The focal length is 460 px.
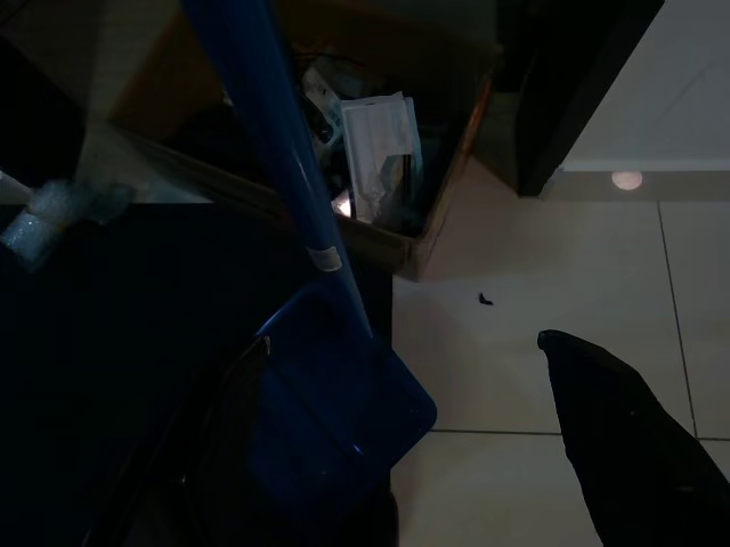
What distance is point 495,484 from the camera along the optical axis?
60.6 cm

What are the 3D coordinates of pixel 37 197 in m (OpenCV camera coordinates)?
(-0.511, -0.109, 0.717)

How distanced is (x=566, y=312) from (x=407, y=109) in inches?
14.58

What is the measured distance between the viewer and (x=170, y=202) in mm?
754

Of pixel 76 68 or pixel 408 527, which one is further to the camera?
pixel 76 68

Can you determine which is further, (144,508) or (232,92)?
(232,92)

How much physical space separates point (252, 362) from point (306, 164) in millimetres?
78

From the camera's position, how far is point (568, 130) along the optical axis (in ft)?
1.807

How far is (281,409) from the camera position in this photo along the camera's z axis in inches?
25.22

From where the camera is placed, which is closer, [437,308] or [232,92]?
[232,92]

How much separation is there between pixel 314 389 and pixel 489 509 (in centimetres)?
28.3

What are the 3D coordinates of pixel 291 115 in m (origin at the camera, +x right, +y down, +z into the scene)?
(-0.020, -0.044, 0.131)

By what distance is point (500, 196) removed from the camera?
0.716m

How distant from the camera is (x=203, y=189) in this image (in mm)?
701

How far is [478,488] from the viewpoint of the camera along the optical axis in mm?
607

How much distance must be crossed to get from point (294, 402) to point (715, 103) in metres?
0.631

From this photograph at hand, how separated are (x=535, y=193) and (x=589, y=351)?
660 mm

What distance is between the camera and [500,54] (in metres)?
0.570

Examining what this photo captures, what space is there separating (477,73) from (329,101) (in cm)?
20.3

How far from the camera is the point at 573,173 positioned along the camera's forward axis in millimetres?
641

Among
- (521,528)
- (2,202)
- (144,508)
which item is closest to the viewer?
(144,508)

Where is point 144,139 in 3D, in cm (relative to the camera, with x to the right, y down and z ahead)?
(-28.1, -16.5, 58.8)

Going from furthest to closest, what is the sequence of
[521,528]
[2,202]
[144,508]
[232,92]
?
[2,202] > [521,528] > [232,92] > [144,508]
